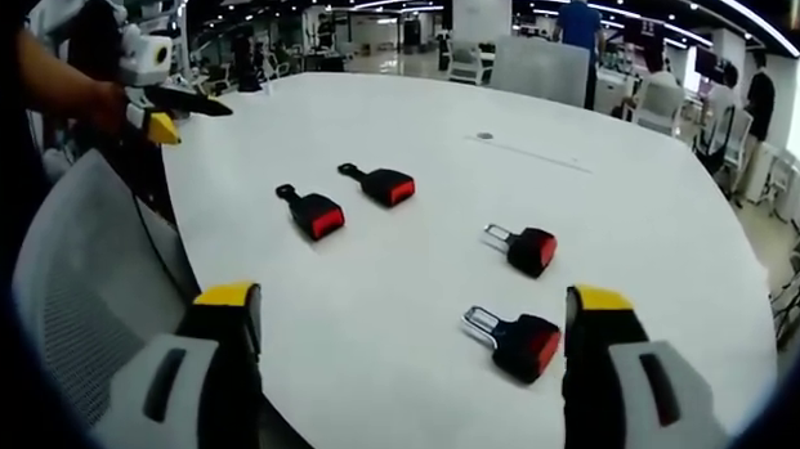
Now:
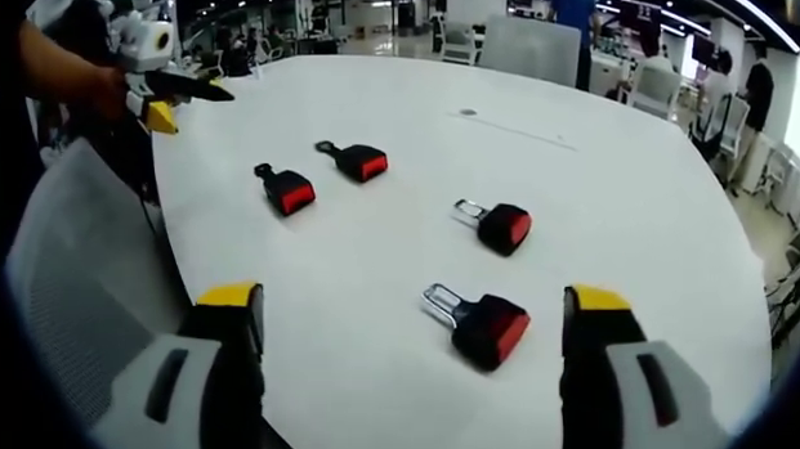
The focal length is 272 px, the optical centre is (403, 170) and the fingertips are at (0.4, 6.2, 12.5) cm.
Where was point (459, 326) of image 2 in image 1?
[499, 345]
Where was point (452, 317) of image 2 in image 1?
[492, 336]
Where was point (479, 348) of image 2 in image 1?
[520, 364]
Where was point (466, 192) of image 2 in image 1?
[492, 216]
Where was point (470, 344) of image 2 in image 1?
[511, 361]
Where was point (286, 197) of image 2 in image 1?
[316, 222]
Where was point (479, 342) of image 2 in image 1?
[520, 359]
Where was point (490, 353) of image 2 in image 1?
[530, 368]
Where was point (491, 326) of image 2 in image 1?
[529, 343]
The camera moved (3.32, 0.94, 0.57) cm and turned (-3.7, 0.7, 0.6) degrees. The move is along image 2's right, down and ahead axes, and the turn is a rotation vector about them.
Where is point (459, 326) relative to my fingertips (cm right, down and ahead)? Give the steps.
In image 1: (499, 345)
Lens distortion: too large to triangulate
Depth by eye ~ 17.4 cm
Right of the camera ~ 4.1 cm
Down from the camera ~ 11.5 cm
From the fingertips = (right, down, depth) - fingertips = (4.1, 11.5, 17.4) - (0.4, 6.2, 12.5) = (3.7, 5.3, 4.9) cm
Between the fingers? no
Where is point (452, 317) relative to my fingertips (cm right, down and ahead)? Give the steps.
In image 1: (492, 336)
Lens distortion: too large to triangulate
Depth by eye ~ 19.1 cm
Right of the camera ~ 3.9 cm
Down from the camera ~ 11.6 cm
From the fingertips = (right, down, depth) - fingertips = (3.9, 11.6, 19.1) - (0.4, 6.2, 12.5) = (3.5, 5.4, 6.6) cm
Between the fingers? no
